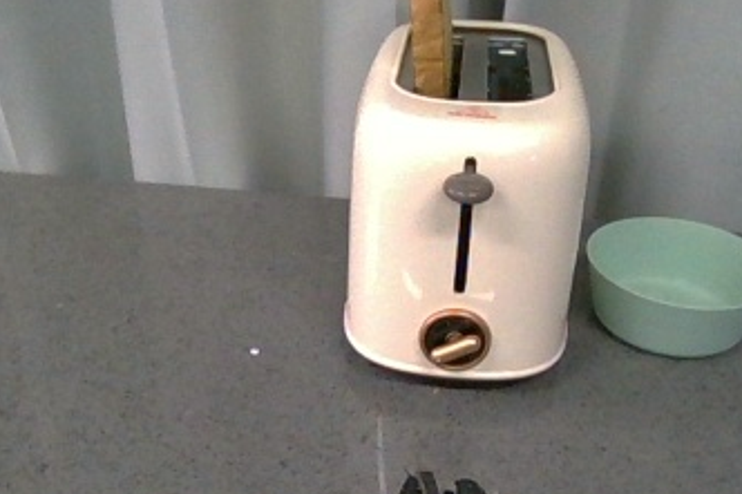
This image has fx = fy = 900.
Operator: How wide does the toaster at pixel (468,184) measure? [cm]
Robot: 12.1
Operator: Camera distance of the toaster at pixel (468,184)? [cm]
Robot: 42.5
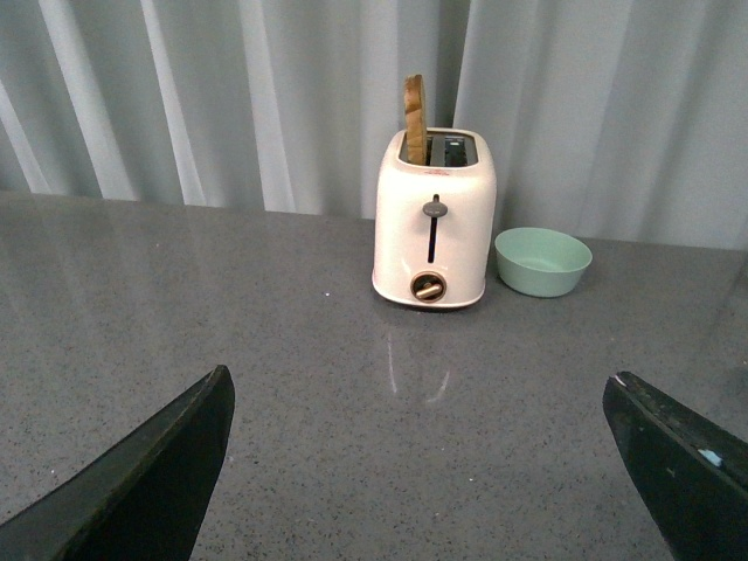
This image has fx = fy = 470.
Operator: Camera distance of the brown slice at pixel (414,82)? [cm]
Robot: 50.6
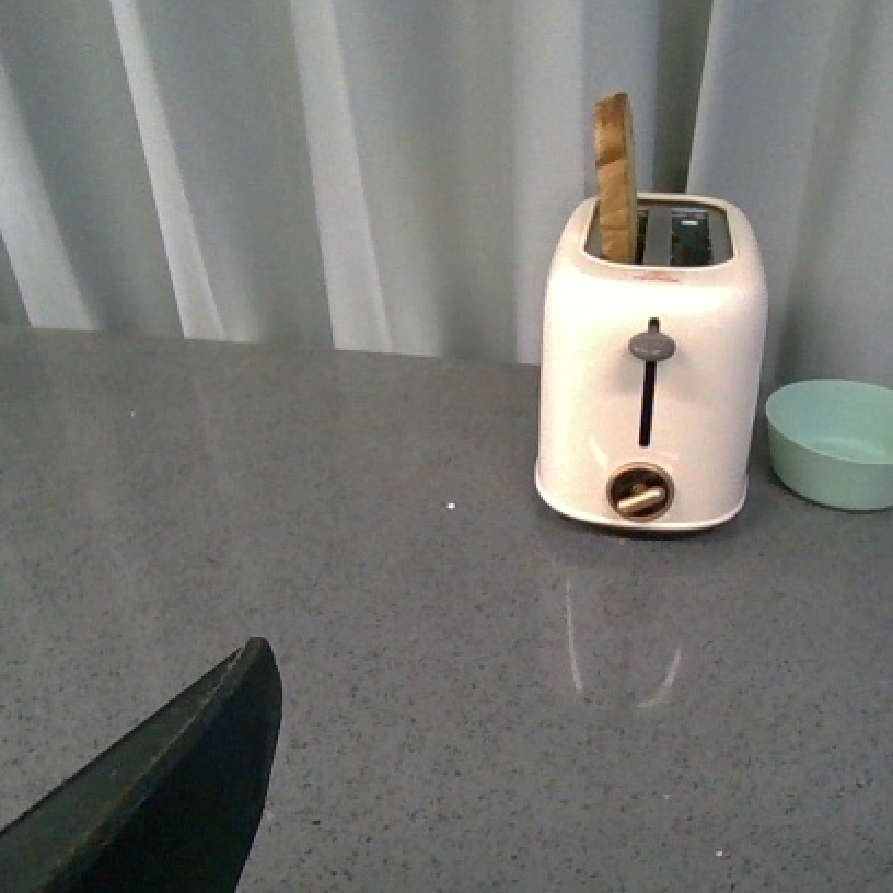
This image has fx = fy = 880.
Operator: Camera distance of the brown slice at pixel (618,211)? [cm]
Robot: 51.1
